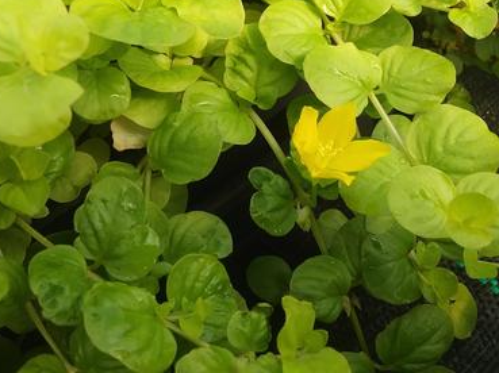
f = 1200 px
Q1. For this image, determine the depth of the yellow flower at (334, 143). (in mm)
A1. The yellow flower at (334, 143) sits about 272 millimetres away.

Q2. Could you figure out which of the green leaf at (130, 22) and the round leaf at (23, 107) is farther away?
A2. The green leaf sits farther back.

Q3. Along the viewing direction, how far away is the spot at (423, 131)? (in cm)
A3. The spot at (423, 131) sits about 28.7 centimetres away.

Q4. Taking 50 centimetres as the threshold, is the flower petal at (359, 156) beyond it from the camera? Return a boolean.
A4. False

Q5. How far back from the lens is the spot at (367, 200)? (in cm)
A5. Its depth is about 27.6 centimetres.

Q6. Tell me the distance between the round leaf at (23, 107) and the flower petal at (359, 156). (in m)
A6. Roughly 0.079 metres in a straight line.

